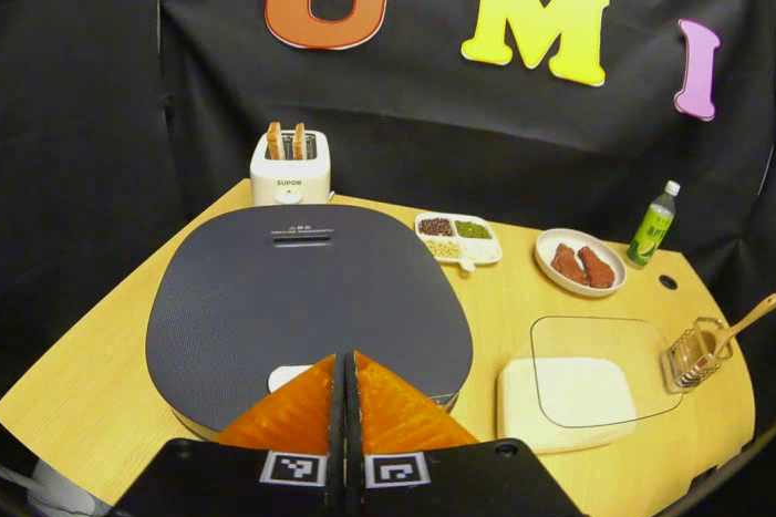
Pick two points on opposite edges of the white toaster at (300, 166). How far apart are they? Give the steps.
True size ≈ 11.5 cm
Opposite edges: (250, 168), (330, 165)
Apparent size = √((330 - 250)² + (168 - 165)²) = 80 px
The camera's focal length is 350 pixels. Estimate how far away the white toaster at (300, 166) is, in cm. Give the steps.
Depth = focal length · true size / apparent size = 350 · 11.5 / 80 = 50.3 cm
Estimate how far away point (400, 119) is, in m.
0.737
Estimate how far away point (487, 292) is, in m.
0.499
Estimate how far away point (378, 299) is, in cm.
20.5
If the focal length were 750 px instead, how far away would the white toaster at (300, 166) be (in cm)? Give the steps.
Depth = focal length · true size / apparent size = 750 · 11.5 / 80 = 107.8 cm
